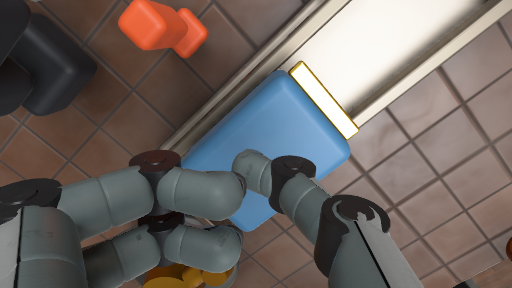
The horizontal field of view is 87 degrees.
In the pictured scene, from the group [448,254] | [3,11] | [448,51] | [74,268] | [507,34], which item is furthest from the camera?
[448,254]

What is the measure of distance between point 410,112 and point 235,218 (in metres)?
0.175

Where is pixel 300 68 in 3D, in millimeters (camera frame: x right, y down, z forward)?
(27, -45, 163)

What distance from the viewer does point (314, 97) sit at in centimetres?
16.9

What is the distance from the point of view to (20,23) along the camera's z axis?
12.1cm

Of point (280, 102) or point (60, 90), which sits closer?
point (280, 102)

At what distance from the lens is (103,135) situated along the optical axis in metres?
0.250

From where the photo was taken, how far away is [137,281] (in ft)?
0.958

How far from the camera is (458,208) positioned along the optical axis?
26.9 cm

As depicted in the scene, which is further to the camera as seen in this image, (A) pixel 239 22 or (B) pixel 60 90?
(A) pixel 239 22

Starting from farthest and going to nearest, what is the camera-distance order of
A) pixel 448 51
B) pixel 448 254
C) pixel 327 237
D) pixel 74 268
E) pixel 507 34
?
pixel 448 254, pixel 507 34, pixel 448 51, pixel 327 237, pixel 74 268

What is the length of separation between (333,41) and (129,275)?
0.631ft

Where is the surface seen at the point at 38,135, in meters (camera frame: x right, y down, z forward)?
(-0.201, -0.008, 0.251)

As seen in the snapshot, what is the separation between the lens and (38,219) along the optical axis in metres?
0.059

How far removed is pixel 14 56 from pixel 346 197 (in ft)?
0.719

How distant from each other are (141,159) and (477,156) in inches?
11.38

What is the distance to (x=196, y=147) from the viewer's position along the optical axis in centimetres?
17.7

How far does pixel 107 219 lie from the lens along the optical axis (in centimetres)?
7.4

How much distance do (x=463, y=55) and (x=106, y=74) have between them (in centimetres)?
29.3

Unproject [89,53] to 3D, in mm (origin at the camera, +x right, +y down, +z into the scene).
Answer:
(-137, -75, 224)

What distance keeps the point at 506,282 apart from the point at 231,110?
1827mm

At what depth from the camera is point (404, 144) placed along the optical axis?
24.6 centimetres

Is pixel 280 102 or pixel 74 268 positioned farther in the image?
pixel 280 102
